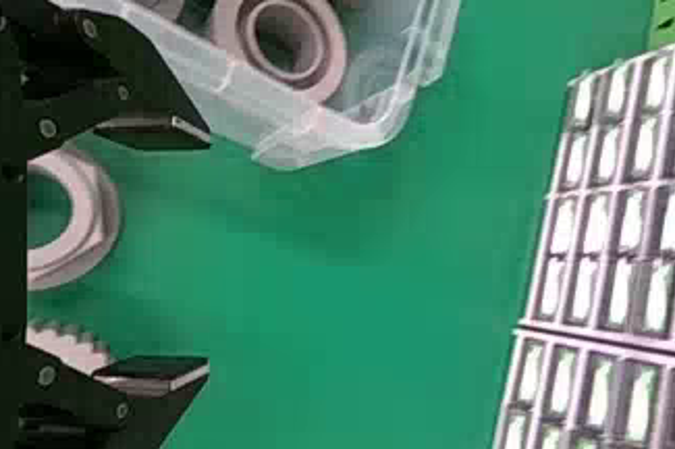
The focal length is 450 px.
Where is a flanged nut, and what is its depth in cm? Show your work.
Location: (63, 260)
Edges: (73, 148), (73, 279)
Size in pixels = 279 − 148 = 131 px
True size ≈ 8.1 cm
Depth = focal length × true size / size in pixels = 450 × 8.1 / 131 = 27.8 cm
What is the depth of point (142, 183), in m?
0.32
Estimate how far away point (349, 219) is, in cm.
41.6
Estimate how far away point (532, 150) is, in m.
0.55
